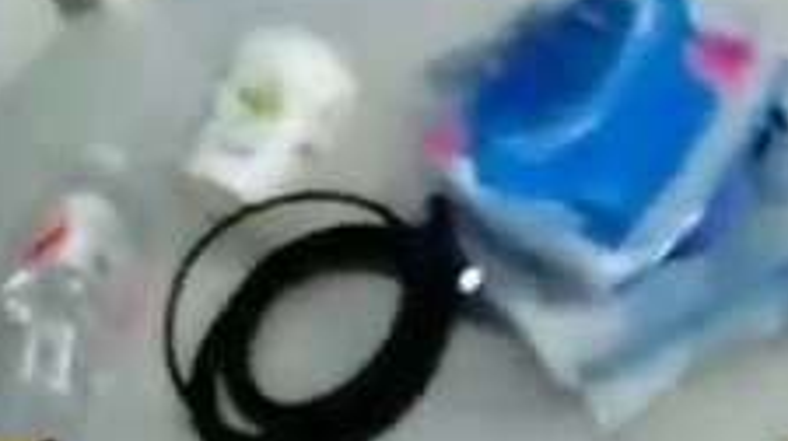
[request] Quick one: tapping the tipped cup to move it farther from the bottle at (68, 274). left or right side, as seen in the image?
[reply] Left
[request] Scrolling through this picture from its upper end, which of the bottle at (68, 274) or the tipped cup do you come across first?
[reply] The tipped cup
[request] Measuring horizontal pixel position from the image's left edge, is the blue packets at (632, 159) farther from that edge than the tipped cup?
[reply] Yes
[request] If the bottle at (68, 274) were spun around to face directly away from the blue packets at (632, 159), which side of the picture would it be facing, left or right?
[reply] Left
[request] If a horizontal line swept up the image from its bottom edge, which would it touch first, the tipped cup or the bottle at (68, 274)?
[reply] The bottle
